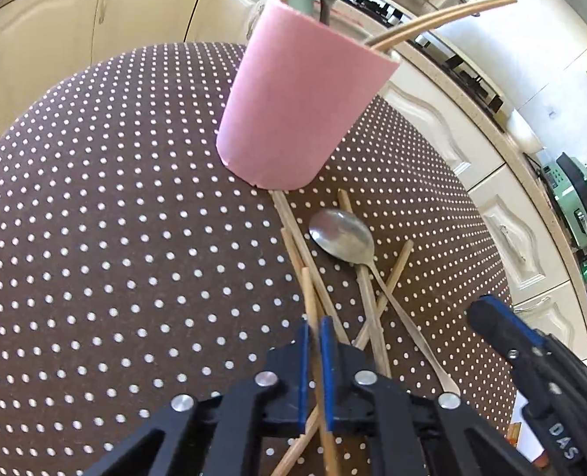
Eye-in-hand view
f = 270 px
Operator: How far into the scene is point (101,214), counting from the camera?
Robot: 12.1 centimeters
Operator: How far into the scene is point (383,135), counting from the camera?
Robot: 29.6 centimeters
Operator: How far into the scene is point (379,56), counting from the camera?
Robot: 10.0 centimeters
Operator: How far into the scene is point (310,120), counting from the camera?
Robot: 13.4 centimeters
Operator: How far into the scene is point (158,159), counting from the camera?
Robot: 15.3 centimeters
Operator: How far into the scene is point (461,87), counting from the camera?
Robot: 52.9 centimeters
